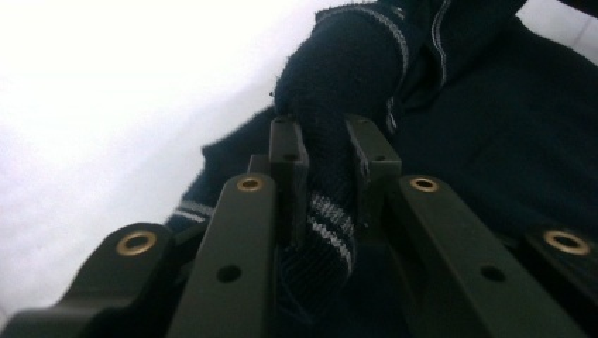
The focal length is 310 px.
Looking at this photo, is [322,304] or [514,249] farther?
[322,304]

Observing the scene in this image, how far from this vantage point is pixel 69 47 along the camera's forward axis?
245mm

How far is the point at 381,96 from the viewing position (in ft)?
0.512

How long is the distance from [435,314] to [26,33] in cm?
33.8

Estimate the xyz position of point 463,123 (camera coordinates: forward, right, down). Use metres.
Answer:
(0.256, 0.140, -0.038)

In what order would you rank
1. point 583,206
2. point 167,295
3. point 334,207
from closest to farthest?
point 167,295
point 334,207
point 583,206

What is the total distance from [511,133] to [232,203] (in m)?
0.268

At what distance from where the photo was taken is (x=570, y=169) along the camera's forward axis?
0.786 feet

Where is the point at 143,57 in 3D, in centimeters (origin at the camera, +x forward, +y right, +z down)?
(25.1, -12.8, -9.2)

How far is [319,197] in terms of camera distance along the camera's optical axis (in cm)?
9.7

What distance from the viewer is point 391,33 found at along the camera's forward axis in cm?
15.9

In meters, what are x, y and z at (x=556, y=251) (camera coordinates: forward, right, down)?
(0.063, 0.054, 0.017)

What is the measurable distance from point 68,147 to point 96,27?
0.125 metres

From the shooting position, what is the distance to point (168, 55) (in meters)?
0.256

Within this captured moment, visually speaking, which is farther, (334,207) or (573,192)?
(573,192)

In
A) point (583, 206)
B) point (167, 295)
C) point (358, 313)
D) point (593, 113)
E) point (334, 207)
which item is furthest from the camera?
point (593, 113)

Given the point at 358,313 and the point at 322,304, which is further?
the point at 358,313

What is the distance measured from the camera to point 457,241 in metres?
0.062

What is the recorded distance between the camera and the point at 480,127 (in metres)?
0.255

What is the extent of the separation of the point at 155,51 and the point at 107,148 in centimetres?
10.1

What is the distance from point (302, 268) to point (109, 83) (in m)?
0.222

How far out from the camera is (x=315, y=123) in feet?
0.363

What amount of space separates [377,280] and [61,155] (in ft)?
0.706
